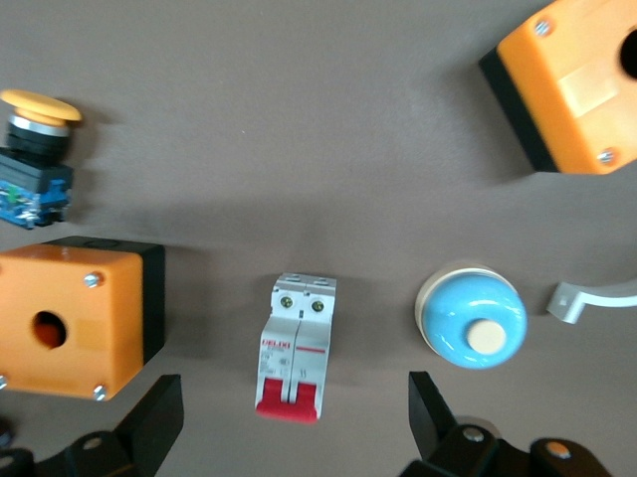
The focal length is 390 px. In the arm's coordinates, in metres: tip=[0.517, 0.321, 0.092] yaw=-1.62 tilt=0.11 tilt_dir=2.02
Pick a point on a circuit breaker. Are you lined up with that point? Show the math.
Circuit breaker: pixel (296, 346)
Where the gripper would land: (305, 345)
Offset right in the image ~ -0.004 m
Offset up in the image ~ 0.000 m
Image right, in the arm's axes = (cos(yaw), sin(yaw)) = (cos(-1.62), sin(-1.62)) = (-0.049, -0.999)
Image up, in the arm's axes = (-sin(yaw), cos(yaw)) = (0.999, -0.049)
Move = offset right * image right + offset up * image up = -0.004 * (-0.049, -0.999) + 0.000 * (0.999, -0.049) = (0.000, 0.004) m
Target = tip + move = (0.517, 0.321) + (0.000, 0.004) = (0.517, 0.325) m
Distance to move = sqrt(0.000**2 + 0.004**2) = 0.004 m
Lined up (within 0.02 m)? 0.004 < 0.02, so yes
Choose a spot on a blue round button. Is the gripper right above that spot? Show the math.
Blue round button: pixel (470, 320)
Where the gripper would land: (305, 345)
Offset right in the image ~ 0.090 m
Offset up in the image ~ 0.004 m
Image right, in the arm's axes = (cos(yaw), sin(yaw)) = (cos(-1.62), sin(-1.62)) = (-0.049, -0.999)
Image up, in the arm's axes = (-sin(yaw), cos(yaw)) = (0.999, -0.049)
Move = offset right * image right + offset up * image up = 0.090 * (-0.049, -0.999) + 0.004 * (0.999, -0.049) = (0.000, -0.090) m
Target = tip + move = (0.517, 0.321) + (0.000, -0.090) = (0.517, 0.231) m
Distance to move = sqrt(0.000**2 + (-0.090)**2) = 0.090 m
Lined up (within 0.02 m)? 0.090 >= 0.02, so no
